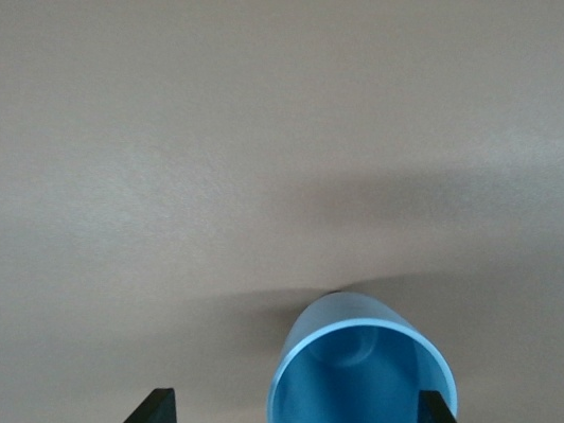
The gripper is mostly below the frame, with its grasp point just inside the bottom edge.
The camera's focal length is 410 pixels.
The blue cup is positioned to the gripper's right.
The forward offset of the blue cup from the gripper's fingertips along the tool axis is 0.09 m.
